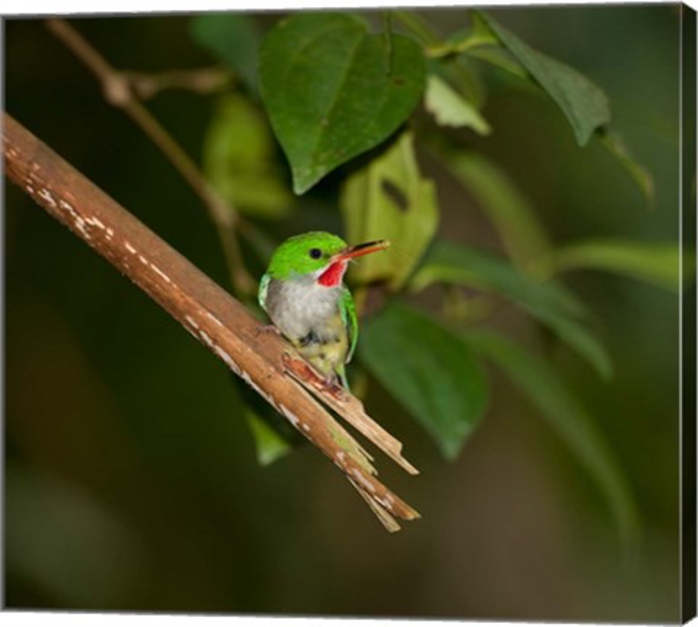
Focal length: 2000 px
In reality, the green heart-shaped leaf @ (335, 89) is 6.2 cm wide.
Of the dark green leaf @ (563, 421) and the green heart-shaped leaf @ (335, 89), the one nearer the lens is the green heart-shaped leaf.
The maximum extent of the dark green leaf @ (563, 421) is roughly 10.9 cm.
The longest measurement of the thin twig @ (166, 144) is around 14.5 cm.
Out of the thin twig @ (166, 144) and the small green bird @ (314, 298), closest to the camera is the small green bird.
